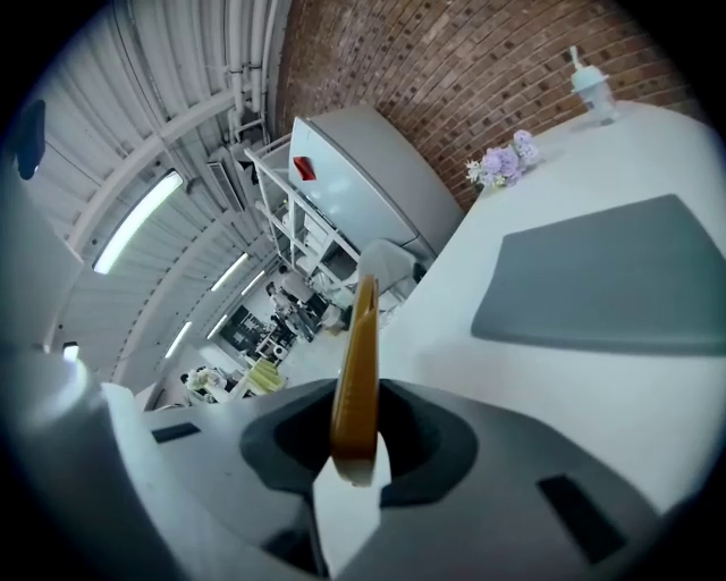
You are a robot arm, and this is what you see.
Q: Along the viewing direction, how far away is the spot at (349,300)?
A: About 2.40 meters.
Q: If you stretched a string from the spot at (248,303) straight to the spot at (459,369), how long would it be?
A: About 5.49 meters.
Q: From the camera, how far is the spot at (456,261)?
A: About 0.28 meters.
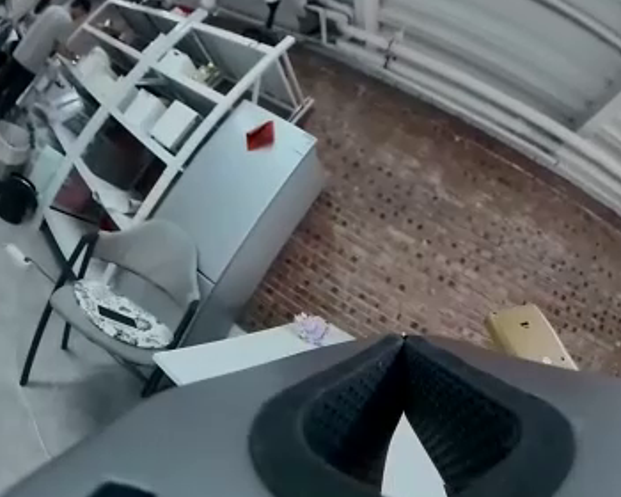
Q: Along the viewing direction, how far away is the calculator at pixel (529,334)?
A: About 0.25 meters.
Q: If you stretched a string from the spot at (469,174) straight to the calculator at pixel (529,334), how long would it be?
A: About 1.91 meters.
Q: From the camera, how far is the spot at (501,267)?
A: About 1.61 meters.
